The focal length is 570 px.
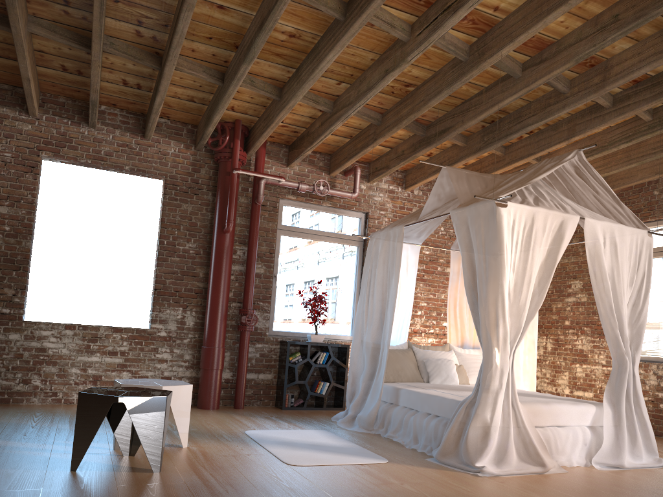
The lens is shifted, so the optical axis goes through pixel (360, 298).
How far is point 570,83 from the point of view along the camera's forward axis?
17.8 feet

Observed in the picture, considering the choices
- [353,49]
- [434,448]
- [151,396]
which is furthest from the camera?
[353,49]

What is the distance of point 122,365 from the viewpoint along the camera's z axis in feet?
21.3

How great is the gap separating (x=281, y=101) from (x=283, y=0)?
1849 mm

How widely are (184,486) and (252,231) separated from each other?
4.07 metres

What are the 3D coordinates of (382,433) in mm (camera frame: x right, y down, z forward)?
(224, 1323, 5579)

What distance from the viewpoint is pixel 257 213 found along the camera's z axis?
698 centimetres

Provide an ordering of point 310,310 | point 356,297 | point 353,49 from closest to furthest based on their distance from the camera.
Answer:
point 353,49 → point 310,310 → point 356,297

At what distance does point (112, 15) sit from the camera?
4.75 metres

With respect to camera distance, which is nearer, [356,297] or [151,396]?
[151,396]

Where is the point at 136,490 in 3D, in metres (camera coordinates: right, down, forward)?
(-1.25, 1.09, 3.22)

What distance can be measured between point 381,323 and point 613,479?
8.69 feet

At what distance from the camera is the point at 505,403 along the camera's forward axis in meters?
4.45

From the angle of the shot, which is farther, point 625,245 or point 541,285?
point 625,245

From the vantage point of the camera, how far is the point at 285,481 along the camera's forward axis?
3.65m

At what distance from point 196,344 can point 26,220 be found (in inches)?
89.0

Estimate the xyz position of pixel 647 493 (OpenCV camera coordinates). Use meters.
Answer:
(2.01, 1.36, 3.98)

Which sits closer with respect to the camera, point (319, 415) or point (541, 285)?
point (541, 285)

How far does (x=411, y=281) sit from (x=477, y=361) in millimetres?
1228

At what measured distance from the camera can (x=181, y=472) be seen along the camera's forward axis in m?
3.70

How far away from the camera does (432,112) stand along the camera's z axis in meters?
6.27

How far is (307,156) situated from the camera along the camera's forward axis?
756 cm

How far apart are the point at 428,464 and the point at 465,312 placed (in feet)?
9.38
